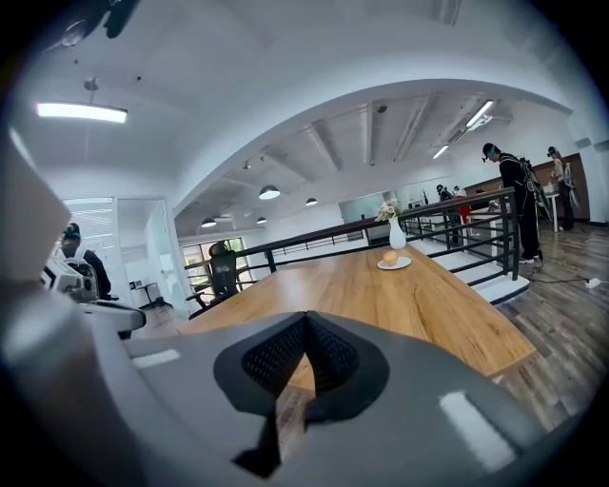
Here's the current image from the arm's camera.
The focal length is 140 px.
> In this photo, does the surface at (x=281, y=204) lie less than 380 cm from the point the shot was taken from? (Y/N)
N.
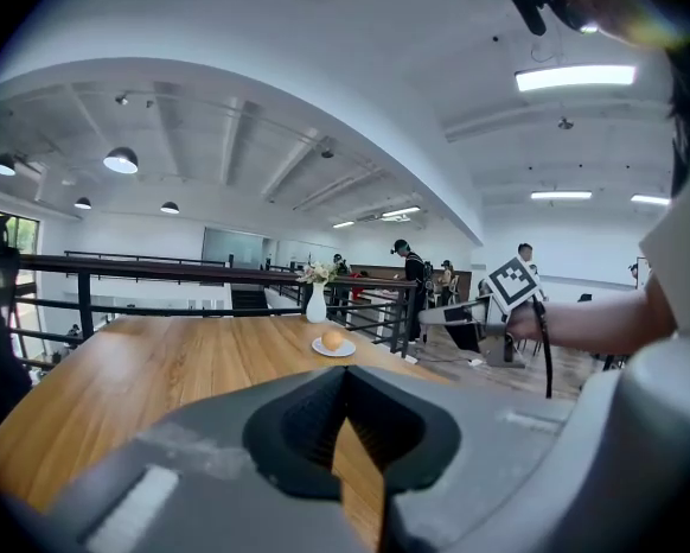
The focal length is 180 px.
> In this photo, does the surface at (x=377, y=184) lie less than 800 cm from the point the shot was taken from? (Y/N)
Y.
